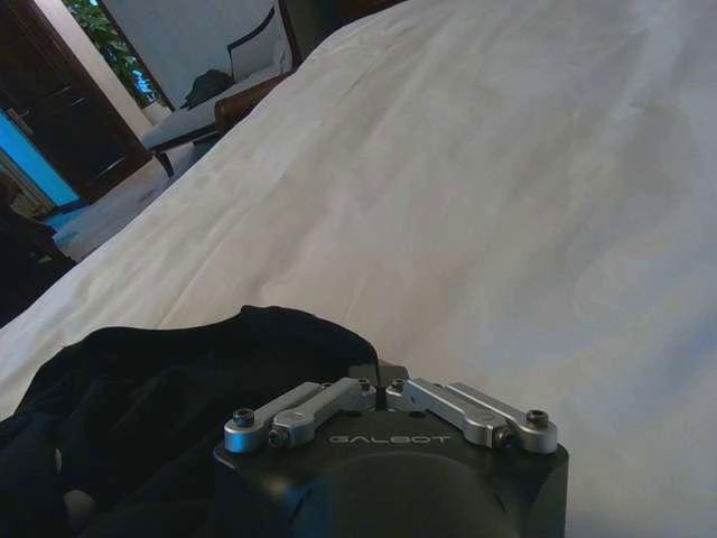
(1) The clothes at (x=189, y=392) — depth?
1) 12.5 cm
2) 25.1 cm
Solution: 2)
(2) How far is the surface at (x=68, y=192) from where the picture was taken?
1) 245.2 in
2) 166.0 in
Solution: 2)
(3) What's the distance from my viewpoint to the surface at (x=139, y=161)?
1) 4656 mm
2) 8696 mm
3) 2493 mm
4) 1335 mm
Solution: 1)
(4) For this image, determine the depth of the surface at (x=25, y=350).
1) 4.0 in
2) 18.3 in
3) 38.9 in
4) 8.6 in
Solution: 2)
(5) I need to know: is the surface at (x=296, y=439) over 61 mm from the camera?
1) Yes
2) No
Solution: 1)
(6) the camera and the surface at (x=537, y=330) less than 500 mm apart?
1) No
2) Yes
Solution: 2)
